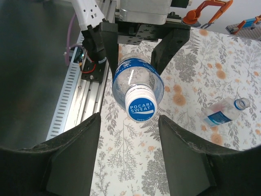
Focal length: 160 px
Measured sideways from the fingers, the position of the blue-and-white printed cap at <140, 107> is 1 centimeter right.
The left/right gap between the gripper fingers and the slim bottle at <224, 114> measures 25 centimeters right.
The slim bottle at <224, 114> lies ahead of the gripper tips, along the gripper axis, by 16 centimeters.
